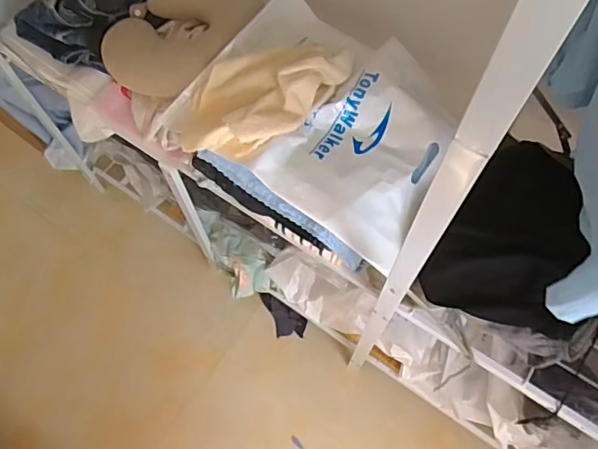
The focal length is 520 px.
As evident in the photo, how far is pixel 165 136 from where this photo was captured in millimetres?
909

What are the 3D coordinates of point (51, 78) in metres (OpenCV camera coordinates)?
(-0.477, -0.282, 1.002)

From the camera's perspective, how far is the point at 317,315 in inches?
48.49

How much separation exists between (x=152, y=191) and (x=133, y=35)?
50.7cm

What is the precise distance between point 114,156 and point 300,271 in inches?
23.57

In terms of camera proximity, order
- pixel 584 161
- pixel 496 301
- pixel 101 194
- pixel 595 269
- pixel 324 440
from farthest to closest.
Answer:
pixel 101 194, pixel 324 440, pixel 496 301, pixel 584 161, pixel 595 269

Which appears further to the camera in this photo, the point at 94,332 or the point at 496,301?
the point at 94,332

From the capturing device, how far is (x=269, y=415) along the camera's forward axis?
1292 mm

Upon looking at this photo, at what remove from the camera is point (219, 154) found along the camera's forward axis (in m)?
0.806

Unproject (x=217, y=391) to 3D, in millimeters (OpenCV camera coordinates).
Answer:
(-205, 422, 1321)

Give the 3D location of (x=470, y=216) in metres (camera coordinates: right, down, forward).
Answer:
(0.265, -0.013, 0.803)

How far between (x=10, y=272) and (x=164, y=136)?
3.008 ft

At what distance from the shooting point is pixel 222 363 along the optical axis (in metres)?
1.344

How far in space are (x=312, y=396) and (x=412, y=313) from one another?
22.90 inches

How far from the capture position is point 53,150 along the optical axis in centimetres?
136.2

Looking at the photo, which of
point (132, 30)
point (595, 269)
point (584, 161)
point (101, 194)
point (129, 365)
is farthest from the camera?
point (101, 194)

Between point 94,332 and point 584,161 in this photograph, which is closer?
point 584,161

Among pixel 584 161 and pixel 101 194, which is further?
pixel 101 194

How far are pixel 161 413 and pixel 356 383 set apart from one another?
0.499 meters

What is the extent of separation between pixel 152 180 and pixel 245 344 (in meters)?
0.488

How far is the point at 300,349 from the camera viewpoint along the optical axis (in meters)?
1.331

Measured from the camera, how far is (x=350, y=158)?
82.1 cm

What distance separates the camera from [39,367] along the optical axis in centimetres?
139.8
